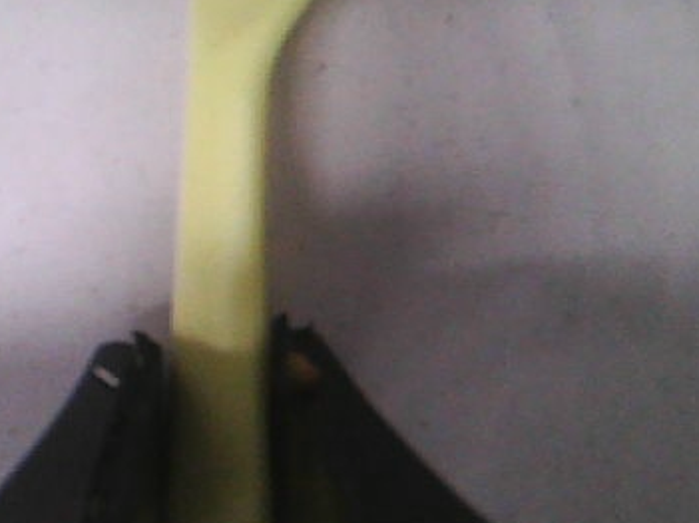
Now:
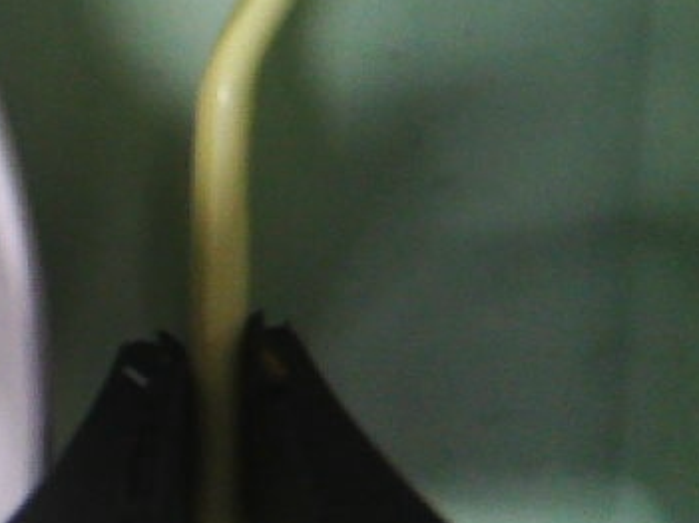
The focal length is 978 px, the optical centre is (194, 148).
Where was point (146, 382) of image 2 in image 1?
on the gripper
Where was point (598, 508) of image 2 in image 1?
out of view
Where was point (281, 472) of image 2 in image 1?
on the gripper
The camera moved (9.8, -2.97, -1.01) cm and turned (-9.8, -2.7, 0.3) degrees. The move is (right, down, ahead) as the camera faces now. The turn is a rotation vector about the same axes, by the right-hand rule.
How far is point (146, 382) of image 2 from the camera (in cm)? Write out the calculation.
In image 1: it moves with the camera, so can't triangulate
Estimated depth ≈ 9.9 cm
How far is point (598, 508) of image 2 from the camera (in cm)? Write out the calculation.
In image 1: out of view, so can't triangulate
Estimated depth ≈ 12.7 cm
